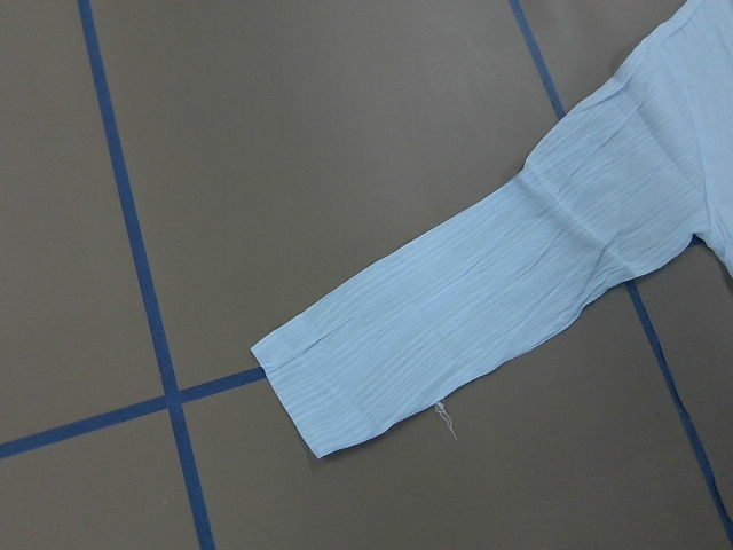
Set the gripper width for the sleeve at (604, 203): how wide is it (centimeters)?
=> 13.2cm
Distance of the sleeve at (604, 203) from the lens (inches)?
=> 19.5in
